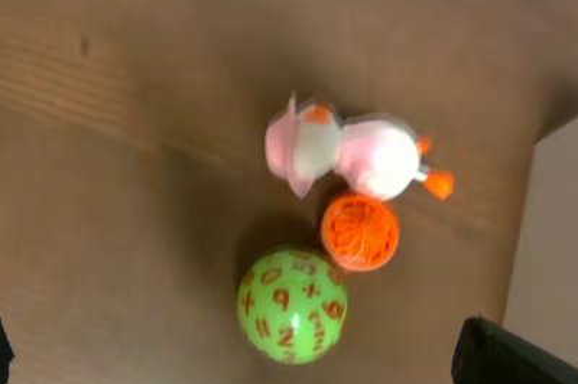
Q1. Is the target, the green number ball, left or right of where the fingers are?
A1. Pretty sure it's right.

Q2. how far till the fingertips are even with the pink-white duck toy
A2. 21.7 cm along the approach axis.

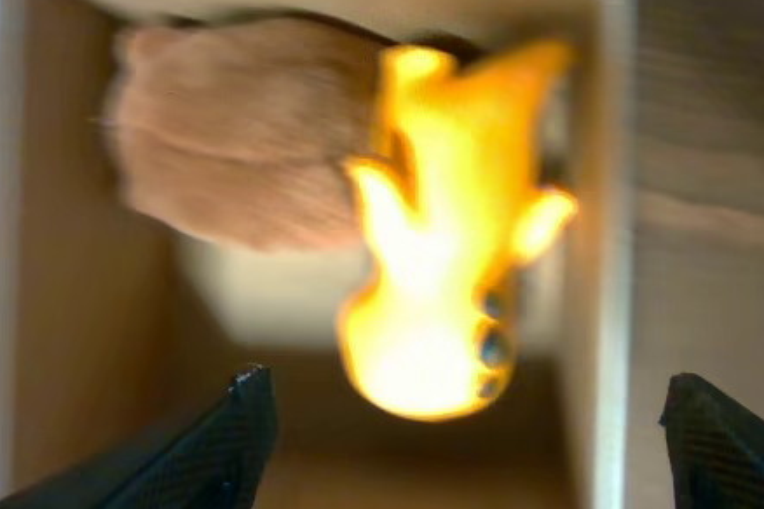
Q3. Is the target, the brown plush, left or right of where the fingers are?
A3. Pretty sure it's left.

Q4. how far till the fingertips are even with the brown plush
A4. 11.7 cm along the approach axis.

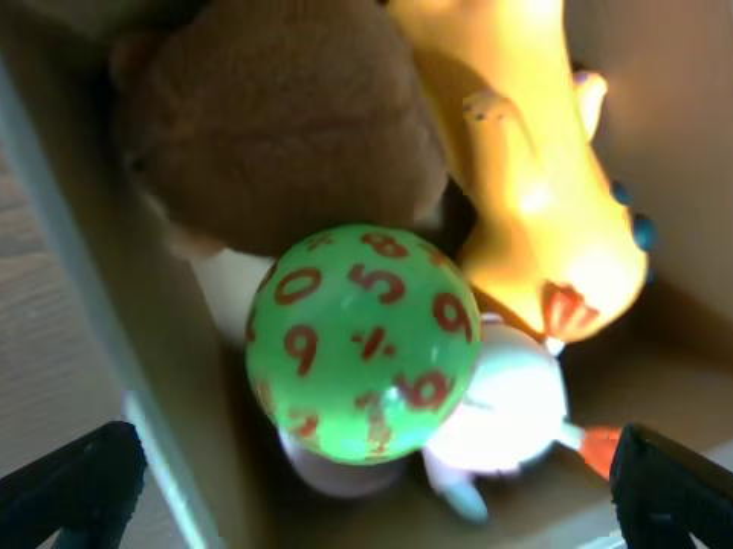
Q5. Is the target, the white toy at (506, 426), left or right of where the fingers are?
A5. Pretty sure it's right.

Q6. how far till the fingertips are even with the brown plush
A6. 6.3 cm along the approach axis.

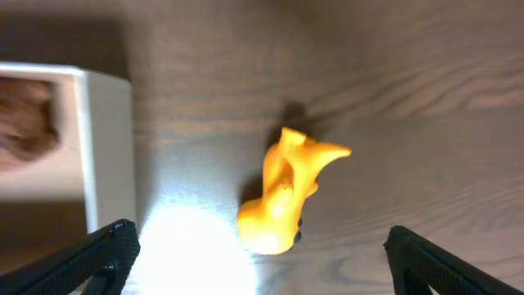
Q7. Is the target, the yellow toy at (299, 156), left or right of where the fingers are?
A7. Pretty sure it's right.

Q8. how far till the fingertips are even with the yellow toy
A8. 16.1 cm along the approach axis.

